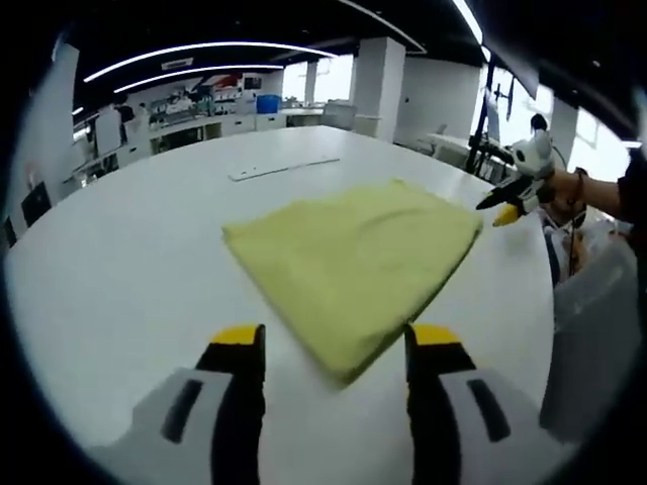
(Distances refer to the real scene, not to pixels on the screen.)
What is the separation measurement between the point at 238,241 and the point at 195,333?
12.2 centimetres

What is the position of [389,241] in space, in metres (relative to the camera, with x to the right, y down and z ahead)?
(0.070, 0.006, 0.258)

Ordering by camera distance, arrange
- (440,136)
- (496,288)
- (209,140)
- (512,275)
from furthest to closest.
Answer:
(440,136)
(209,140)
(512,275)
(496,288)

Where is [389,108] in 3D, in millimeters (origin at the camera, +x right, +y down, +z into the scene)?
(1229, -2780, 3894)

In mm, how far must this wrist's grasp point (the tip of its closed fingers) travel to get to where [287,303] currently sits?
60

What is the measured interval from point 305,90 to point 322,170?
267.37 inches

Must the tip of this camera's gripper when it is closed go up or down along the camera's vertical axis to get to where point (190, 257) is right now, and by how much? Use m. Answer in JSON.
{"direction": "up", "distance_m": 0.028}

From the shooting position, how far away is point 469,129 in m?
3.555

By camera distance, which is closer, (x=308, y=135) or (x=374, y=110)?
(x=308, y=135)

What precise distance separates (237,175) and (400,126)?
17.552 feet

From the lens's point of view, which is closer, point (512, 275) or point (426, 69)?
point (512, 275)

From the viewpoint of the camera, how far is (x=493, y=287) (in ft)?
0.679

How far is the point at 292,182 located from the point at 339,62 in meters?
6.454

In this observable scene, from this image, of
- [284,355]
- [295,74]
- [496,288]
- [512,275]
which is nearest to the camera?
[284,355]

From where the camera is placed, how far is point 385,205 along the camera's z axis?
336mm

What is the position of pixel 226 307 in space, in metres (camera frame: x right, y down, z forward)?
(-0.093, 0.062, 0.165)

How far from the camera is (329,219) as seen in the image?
0.936 feet

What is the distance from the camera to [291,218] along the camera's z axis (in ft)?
0.920

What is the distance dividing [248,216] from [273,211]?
38 mm

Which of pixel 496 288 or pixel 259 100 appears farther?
pixel 259 100

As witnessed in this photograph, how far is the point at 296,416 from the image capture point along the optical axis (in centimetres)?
10.1

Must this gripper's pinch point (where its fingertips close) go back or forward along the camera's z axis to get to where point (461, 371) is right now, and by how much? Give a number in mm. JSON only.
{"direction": "back", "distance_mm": 65}

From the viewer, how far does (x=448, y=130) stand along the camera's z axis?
3.905 metres

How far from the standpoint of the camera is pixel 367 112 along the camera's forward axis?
13.008 feet

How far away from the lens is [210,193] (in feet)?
1.113

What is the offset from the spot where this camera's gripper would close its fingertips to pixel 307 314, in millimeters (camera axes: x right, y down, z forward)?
(-17, 12, 39)

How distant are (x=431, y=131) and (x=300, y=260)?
526.2 centimetres
